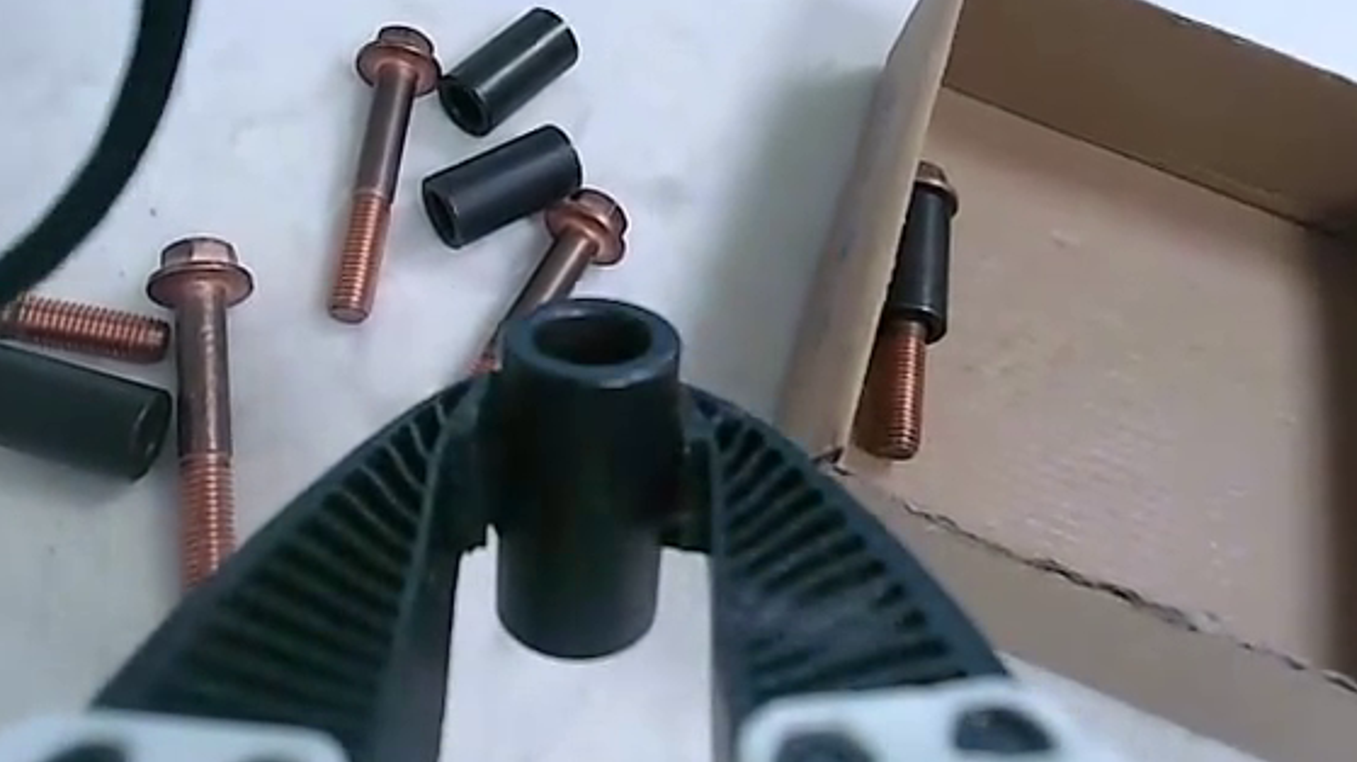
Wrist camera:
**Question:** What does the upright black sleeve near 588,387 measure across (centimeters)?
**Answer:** About 2.2 cm

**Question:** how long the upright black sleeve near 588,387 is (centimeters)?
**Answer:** About 4.2 cm

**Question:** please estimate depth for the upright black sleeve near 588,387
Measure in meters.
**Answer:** About 0.116 m

